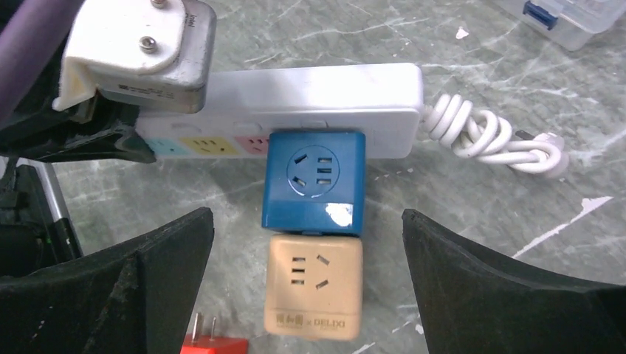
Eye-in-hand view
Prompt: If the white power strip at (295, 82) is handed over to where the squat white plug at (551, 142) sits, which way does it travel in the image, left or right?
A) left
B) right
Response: B

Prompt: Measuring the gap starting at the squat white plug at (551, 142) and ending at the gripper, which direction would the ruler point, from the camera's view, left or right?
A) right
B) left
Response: B

